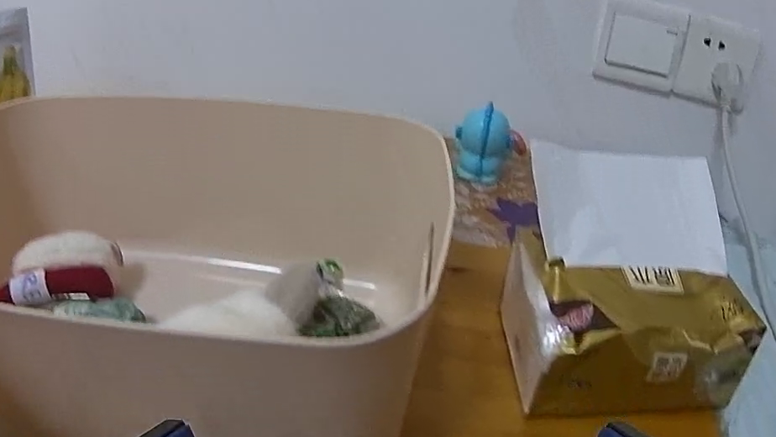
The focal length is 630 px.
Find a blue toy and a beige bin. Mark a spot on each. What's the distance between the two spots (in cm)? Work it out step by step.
Blue toy: pixel (482, 136), depth ~ 51.5 cm
Beige bin: pixel (211, 193), depth ~ 38.2 cm
Offset across the image ~ 19.9 cm
Depth offset = 51.5 - 38.2 = 13.3 cm
Total distance = sqrt(offset across the image**2 + depth offset**2) = sqrt(19.9**2 + 13.3**2) = 23.9 cm
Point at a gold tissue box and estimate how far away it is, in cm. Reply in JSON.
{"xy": [612, 341], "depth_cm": 29.8}
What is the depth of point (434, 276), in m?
0.222
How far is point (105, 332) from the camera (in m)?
0.186
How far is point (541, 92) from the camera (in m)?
0.596
